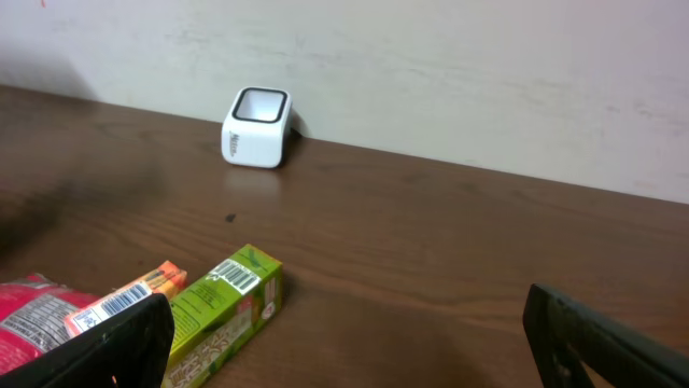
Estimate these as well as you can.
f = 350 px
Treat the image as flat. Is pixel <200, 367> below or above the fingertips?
below
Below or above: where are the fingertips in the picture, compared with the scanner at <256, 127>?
below
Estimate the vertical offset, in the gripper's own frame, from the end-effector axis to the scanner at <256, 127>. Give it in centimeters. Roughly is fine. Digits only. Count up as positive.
-5
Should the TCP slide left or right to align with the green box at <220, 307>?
left
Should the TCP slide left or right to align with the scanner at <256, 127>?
left
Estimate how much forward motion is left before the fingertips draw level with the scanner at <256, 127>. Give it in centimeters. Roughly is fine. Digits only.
40
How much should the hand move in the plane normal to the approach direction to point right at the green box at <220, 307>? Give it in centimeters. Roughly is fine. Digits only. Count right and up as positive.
(-8, -9)
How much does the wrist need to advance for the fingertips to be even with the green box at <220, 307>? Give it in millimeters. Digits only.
97
